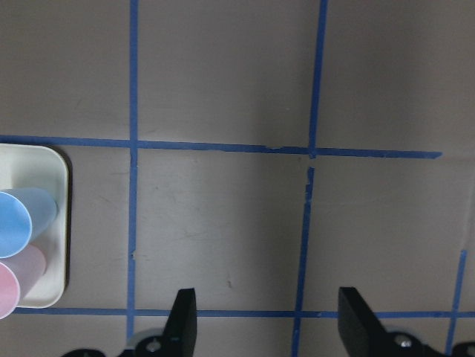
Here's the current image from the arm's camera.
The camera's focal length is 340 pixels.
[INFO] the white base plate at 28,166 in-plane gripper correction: 0.29 metres left and 0.04 metres up
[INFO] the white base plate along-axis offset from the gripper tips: 0.29 metres
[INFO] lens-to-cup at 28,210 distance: 0.38 metres
